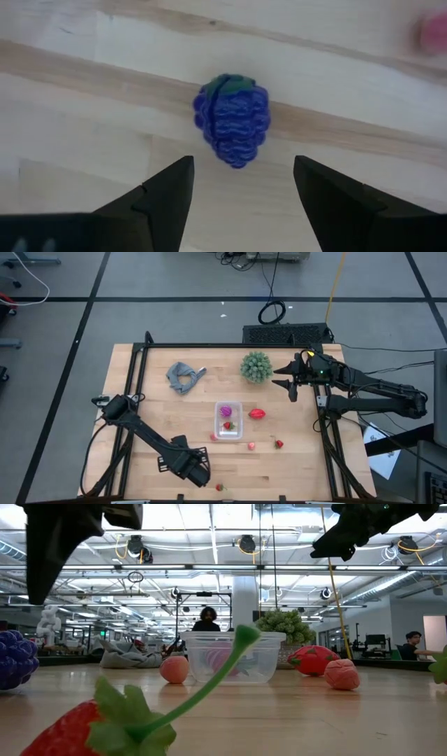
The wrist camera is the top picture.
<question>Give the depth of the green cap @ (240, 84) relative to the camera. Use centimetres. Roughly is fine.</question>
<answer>13</answer>
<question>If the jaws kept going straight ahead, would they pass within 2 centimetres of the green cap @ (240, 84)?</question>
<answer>no</answer>
